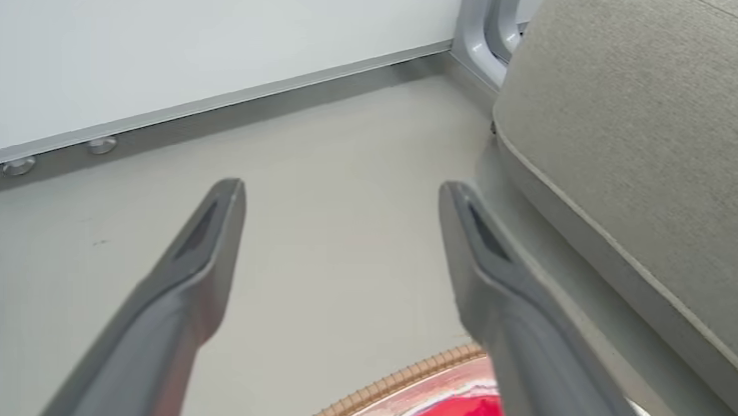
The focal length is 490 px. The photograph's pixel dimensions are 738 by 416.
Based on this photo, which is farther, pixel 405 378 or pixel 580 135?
pixel 580 135

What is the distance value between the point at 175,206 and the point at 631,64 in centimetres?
48.4

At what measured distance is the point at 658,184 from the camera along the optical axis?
408 mm

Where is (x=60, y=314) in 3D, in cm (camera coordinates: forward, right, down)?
(47.0, -30.6, 10.7)

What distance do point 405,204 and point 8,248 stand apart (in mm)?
455

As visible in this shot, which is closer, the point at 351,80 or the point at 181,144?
the point at 181,144

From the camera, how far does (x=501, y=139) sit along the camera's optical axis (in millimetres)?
561

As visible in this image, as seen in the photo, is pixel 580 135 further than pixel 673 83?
Yes

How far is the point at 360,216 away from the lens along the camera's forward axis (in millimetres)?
593

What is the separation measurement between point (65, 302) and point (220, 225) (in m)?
0.48

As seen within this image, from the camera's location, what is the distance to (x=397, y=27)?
2.219ft

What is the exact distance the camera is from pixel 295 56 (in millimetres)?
619

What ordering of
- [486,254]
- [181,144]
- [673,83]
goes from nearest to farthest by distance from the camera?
[486,254] → [673,83] → [181,144]

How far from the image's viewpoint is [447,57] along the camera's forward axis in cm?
83.0

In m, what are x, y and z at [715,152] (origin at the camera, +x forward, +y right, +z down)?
(0.365, 0.247, -0.040)

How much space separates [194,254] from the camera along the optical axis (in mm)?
87

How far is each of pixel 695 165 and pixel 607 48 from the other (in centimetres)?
11.5

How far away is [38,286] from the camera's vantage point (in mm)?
484

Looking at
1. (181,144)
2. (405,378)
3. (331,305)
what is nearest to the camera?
(405,378)

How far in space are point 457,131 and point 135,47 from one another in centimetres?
43.9

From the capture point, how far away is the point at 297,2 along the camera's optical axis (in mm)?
567

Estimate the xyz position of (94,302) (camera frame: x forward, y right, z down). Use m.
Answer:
(0.482, -0.277, 0.096)

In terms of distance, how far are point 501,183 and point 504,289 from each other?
1.933ft
